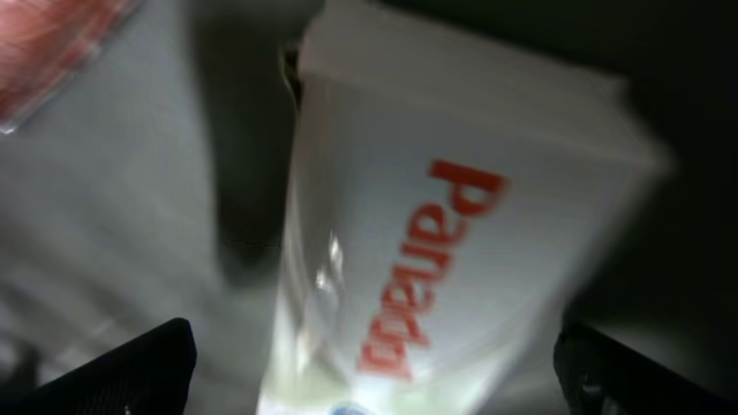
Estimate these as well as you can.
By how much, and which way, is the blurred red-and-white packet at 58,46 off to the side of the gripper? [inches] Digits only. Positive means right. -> -1.8
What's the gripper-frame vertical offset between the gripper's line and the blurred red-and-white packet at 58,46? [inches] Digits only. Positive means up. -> +2.7
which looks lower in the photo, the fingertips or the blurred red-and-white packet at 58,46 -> the fingertips
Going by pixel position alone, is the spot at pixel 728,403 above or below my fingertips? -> below
